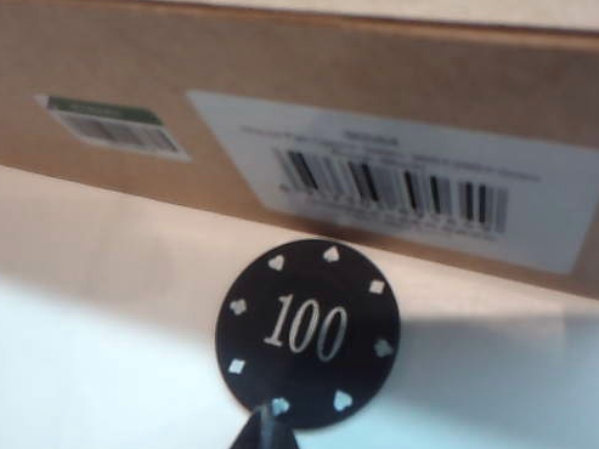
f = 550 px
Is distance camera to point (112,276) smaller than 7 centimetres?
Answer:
No
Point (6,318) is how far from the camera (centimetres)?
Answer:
Maybe 13.6 centimetres.
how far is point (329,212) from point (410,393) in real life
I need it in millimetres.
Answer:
It's about 37 millimetres.
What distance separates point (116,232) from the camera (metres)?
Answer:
Close to 0.138 metres.
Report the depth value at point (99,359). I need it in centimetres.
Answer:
Roughly 12.5 centimetres.
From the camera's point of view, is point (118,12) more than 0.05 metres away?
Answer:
Yes
